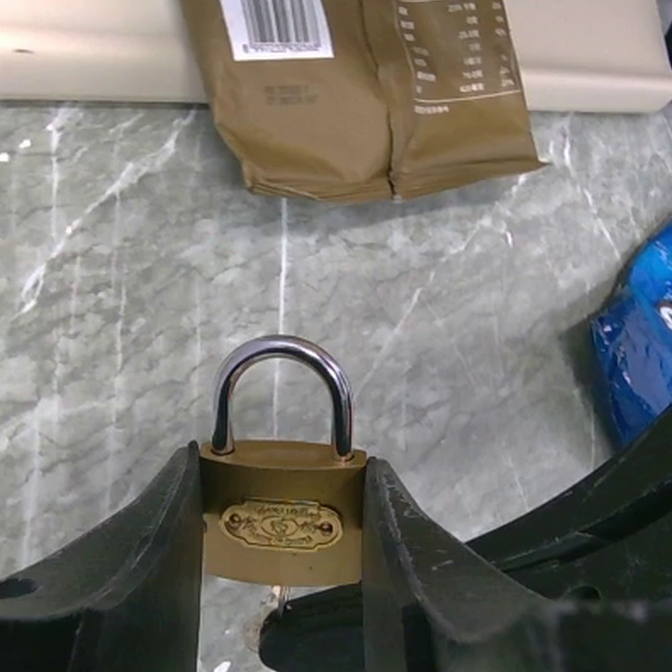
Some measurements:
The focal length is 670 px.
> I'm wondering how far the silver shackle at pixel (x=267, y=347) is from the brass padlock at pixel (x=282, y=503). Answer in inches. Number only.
1.3
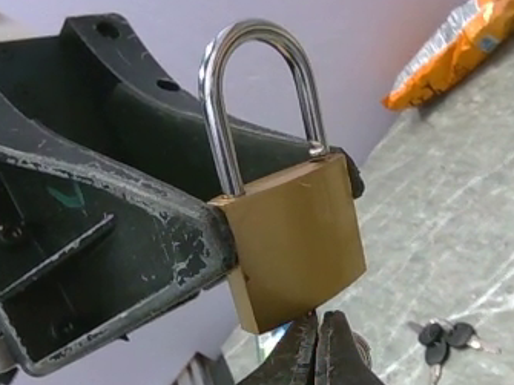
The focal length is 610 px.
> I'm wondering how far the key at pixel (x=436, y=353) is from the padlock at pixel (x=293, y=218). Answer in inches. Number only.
14.9
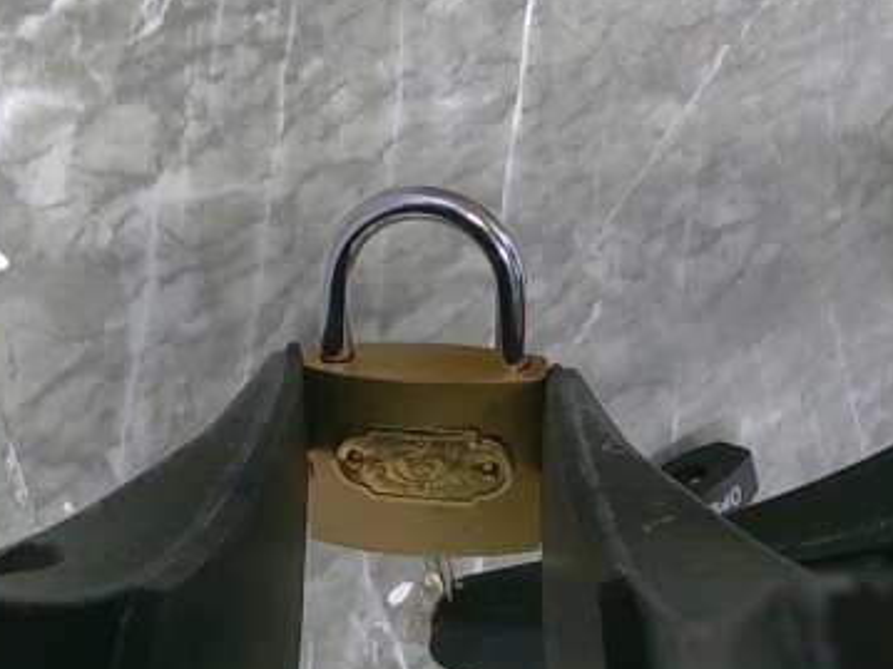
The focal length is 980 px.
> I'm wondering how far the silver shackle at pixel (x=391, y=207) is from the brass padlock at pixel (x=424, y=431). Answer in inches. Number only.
1.3
